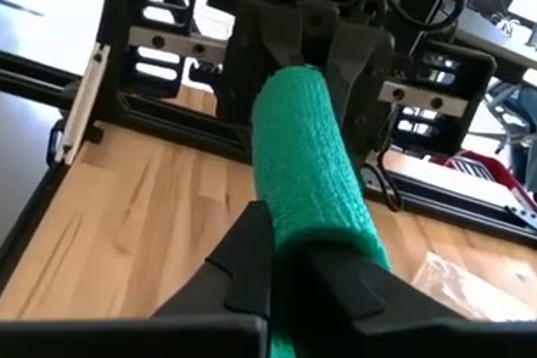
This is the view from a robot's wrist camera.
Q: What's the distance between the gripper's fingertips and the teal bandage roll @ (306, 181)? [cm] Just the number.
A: 1.6
